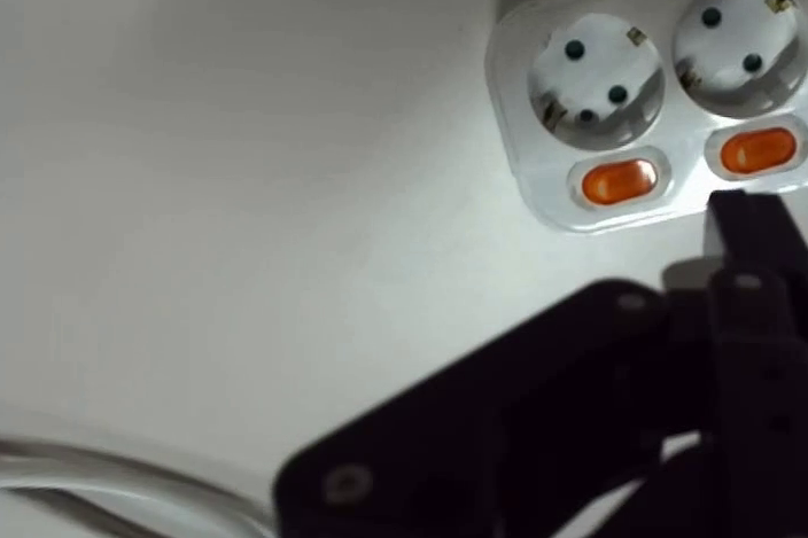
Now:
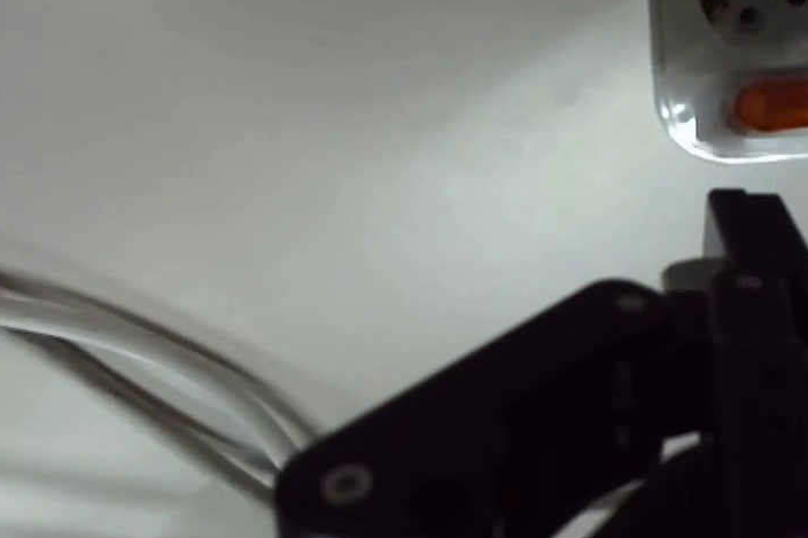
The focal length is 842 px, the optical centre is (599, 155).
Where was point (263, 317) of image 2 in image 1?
[236, 437]
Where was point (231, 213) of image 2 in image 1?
[196, 351]
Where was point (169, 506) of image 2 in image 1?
out of view
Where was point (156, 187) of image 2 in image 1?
[129, 339]
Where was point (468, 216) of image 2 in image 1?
[399, 317]
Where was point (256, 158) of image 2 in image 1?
[211, 300]
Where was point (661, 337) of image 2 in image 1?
on the gripper
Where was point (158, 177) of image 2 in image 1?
[130, 330]
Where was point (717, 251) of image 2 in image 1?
on the gripper
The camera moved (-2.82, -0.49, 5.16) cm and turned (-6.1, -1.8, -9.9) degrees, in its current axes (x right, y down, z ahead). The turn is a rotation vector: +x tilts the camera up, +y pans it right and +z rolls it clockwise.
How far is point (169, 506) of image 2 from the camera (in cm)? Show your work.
Match in image 1: out of view, so can't triangulate
Depth by eye ≈ 30.3 cm
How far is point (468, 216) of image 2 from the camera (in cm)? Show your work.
Match in image 1: (399, 317)
Lens distortion: small
Without the rotation = (399, 317) rotated by (6.1, 1.8, 9.9) degrees = (412, 192)
Disparity in x = 412 - 468 = -56 px
Pixels from centre = 412 - 599 = -187 px
Depth = (focal length × move right - pixels from centre × move ahead) / disparity = (842 × (-2.82) - (-187) × 5.16) / (-56) = (-2374.44 - (-964.92)) / (-56) = -1409.52 / (-56) = 25.2 cm
